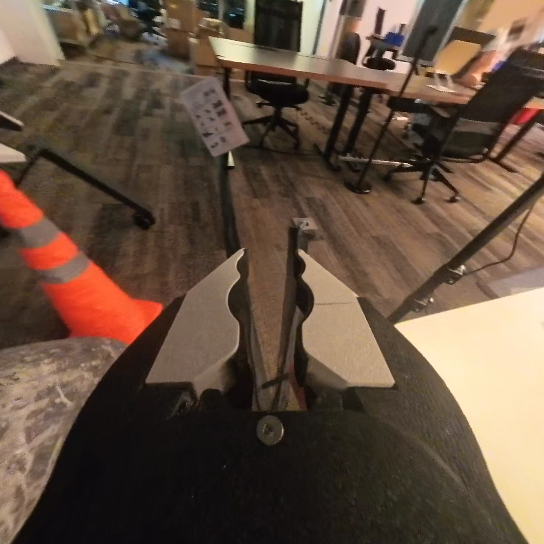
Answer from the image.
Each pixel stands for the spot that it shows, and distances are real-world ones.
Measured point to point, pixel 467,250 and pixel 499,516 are 54.2 cm apart.
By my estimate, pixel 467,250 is 45.1 cm from the camera.
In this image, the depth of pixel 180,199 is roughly 161.7 cm.
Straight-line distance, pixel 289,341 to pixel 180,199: 123.9 cm.
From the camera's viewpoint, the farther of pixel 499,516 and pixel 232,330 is pixel 232,330.
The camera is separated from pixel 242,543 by 3.7 cm.
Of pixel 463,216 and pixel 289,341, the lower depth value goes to pixel 289,341.
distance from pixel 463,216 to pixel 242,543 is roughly 265.1 cm
